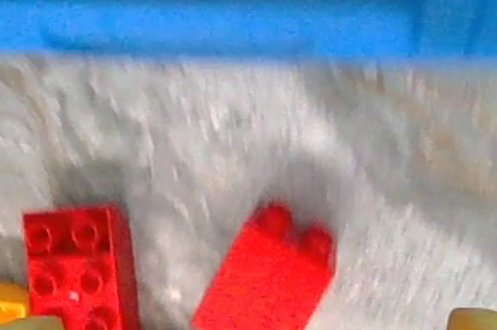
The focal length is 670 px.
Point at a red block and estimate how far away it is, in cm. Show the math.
Position in the image: (269, 287)
Edge pixels: (224, 259), (314, 310)
Size in the image = sqrt((314 - 224)**2 + (310 - 259)**2) = 103 px
Actual size ~ 3.1 cm
Distance from the camera = focal length * actual size / size in the image = 670 * 3.1 / 103 = 20.2 cm
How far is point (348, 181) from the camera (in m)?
0.231
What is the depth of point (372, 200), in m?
0.230
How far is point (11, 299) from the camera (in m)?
0.227
